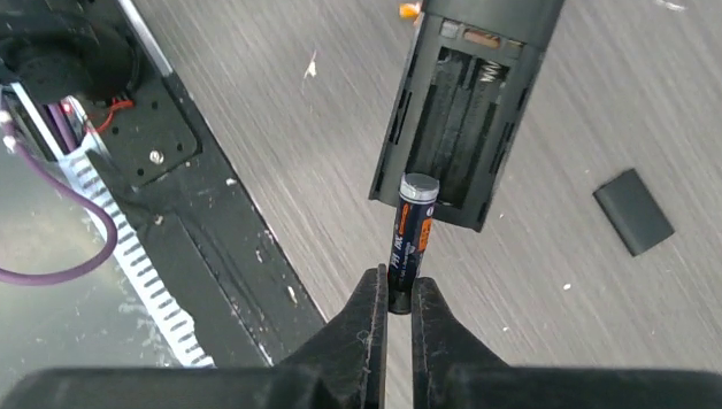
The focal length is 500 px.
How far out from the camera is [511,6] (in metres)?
0.138

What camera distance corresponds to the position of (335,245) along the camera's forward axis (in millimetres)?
423

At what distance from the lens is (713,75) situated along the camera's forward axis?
37.5cm

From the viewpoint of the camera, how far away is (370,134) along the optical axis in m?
0.415

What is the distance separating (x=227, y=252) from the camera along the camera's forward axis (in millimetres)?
435

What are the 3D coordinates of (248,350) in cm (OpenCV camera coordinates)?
(-9.5, 12.6, 43.2)

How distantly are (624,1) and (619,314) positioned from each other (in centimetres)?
25.4

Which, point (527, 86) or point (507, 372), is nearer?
point (507, 372)

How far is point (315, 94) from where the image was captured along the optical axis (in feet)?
1.382

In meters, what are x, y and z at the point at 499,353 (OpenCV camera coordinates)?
(0.117, 0.126, 0.405)

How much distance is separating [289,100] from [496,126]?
297 millimetres

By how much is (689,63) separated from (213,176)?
0.402 meters

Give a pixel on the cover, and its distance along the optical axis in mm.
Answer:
(634, 211), 381 mm

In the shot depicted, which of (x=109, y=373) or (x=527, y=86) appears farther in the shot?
(x=527, y=86)

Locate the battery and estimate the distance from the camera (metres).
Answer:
(413, 241), 0.130 metres

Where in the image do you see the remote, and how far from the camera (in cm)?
[459,109], 15.3 cm

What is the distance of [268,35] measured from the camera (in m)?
0.426

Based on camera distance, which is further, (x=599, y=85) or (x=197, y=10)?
(x=197, y=10)

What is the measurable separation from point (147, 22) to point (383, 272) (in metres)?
0.391

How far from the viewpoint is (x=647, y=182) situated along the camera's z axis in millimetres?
385
